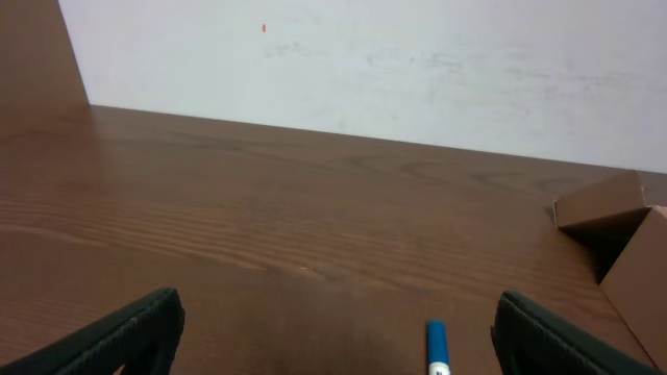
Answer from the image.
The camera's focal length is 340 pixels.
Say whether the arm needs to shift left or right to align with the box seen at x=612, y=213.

Right

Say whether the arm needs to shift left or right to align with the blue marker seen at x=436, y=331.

Right

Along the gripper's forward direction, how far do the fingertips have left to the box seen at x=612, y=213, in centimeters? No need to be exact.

22 cm

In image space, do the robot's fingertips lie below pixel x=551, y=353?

No

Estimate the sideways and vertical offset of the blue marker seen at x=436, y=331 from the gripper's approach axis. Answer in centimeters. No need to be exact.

Right: 8 cm, then down: 15 cm

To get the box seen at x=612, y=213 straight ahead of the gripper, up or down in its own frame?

Down

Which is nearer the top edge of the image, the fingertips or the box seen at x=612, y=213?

The box seen at x=612, y=213

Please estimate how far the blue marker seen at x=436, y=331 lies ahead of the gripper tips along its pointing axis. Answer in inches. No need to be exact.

5 in

